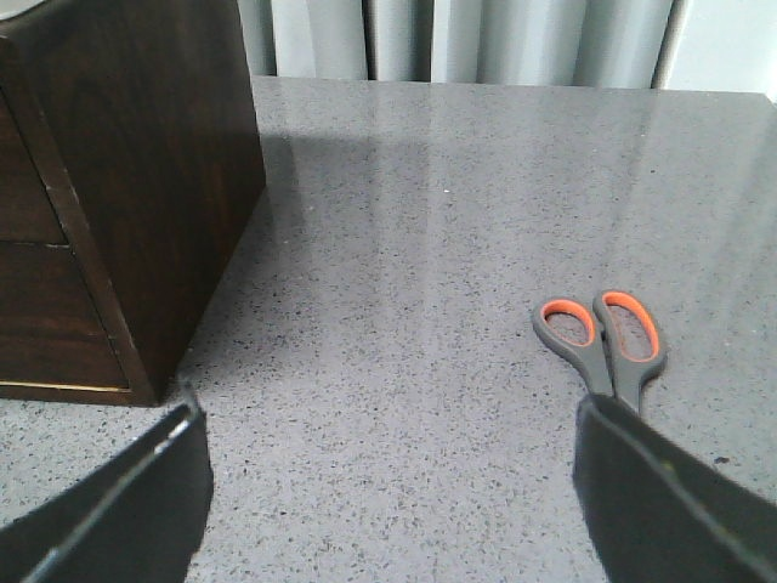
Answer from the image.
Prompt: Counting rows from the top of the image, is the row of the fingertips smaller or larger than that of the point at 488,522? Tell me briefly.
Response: The row number is smaller for the fingertips.

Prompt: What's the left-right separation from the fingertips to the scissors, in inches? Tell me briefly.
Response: 5.2 inches right or so.

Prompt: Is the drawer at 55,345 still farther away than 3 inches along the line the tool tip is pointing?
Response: Yes.

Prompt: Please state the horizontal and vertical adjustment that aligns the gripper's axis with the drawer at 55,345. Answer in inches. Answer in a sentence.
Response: Move the gripper 6.8 inches left and 2.8 inches down.

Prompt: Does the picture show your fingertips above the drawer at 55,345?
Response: No.

